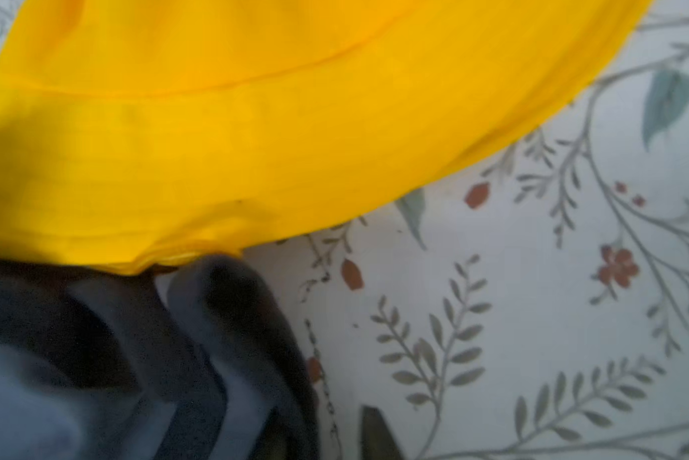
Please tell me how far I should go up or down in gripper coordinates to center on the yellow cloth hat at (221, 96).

3.1 inches up.

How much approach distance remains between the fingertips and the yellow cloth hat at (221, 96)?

2.2 inches.

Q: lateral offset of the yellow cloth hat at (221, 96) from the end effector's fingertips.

1.4 inches to the left.

